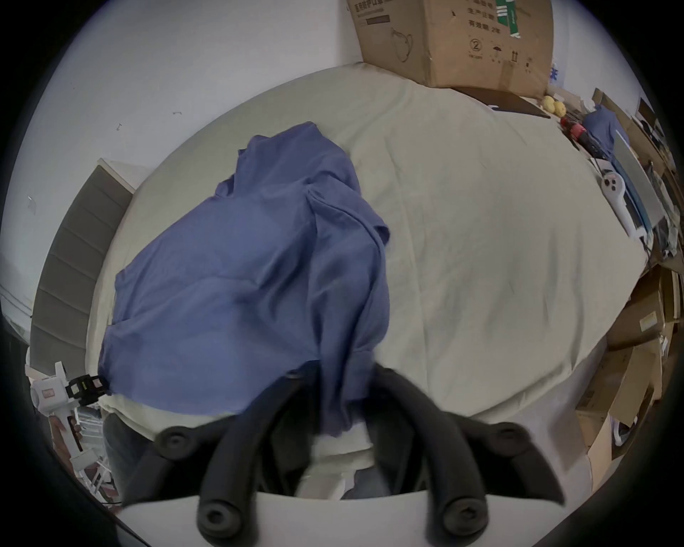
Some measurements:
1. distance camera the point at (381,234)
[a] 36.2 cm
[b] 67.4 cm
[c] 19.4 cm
[c]
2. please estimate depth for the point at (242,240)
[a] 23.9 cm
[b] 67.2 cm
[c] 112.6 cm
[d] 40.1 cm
[a]
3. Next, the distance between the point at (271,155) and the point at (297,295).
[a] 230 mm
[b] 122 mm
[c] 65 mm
[a]
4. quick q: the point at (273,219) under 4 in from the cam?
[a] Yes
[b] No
[b]
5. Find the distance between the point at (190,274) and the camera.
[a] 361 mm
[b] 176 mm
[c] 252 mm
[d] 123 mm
[c]
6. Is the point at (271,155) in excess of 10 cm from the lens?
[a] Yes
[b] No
[a]
